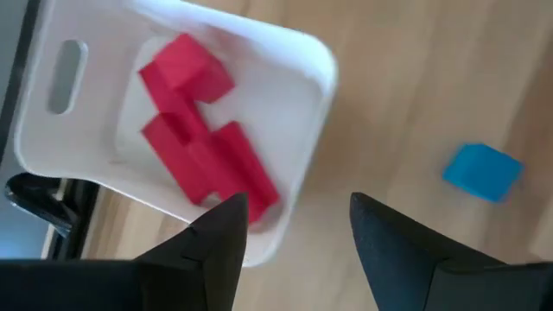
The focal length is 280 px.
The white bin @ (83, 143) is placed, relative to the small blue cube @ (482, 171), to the left in this shot.
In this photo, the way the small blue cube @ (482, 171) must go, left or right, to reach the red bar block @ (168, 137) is left.
